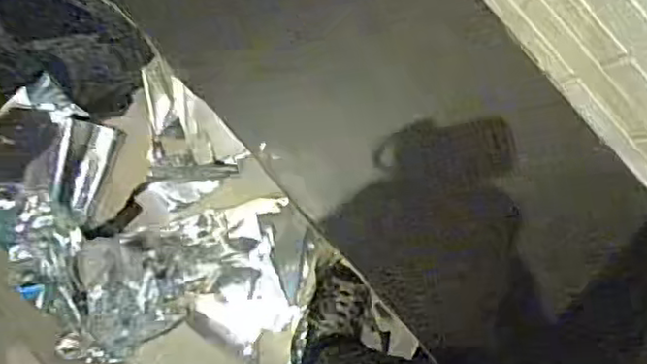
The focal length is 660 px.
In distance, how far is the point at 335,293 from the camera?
1201 mm

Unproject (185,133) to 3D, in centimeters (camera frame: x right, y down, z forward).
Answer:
(-24.2, -8.7, 118.3)

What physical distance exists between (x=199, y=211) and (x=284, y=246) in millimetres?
170

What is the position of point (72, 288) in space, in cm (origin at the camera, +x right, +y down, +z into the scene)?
(-41.3, 17.5, 113.5)

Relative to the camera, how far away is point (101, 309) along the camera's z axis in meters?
1.17

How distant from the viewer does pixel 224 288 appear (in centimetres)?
126.0

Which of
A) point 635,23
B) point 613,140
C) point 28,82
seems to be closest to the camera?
point 635,23

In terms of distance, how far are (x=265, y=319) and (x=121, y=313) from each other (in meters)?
0.25

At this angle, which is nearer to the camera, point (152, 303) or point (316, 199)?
point (316, 199)

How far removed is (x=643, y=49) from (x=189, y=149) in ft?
2.71

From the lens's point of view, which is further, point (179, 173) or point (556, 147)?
point (179, 173)

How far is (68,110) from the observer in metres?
1.21

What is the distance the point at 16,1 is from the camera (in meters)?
1.18

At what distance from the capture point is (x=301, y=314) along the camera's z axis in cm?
122.7

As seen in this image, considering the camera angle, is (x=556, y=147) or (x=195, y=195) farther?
(x=195, y=195)

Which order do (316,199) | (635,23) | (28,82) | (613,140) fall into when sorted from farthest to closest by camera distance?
1. (28,82)
2. (316,199)
3. (613,140)
4. (635,23)

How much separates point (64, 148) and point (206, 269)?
333 millimetres

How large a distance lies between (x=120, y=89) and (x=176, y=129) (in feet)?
0.58

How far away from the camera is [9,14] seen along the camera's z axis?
116.9cm

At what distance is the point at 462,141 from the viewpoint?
2.781 ft

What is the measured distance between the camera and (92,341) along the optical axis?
1.18m

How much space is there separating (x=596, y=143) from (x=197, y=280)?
75.9 cm

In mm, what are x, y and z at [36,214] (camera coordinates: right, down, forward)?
(-498, 54, 1194)
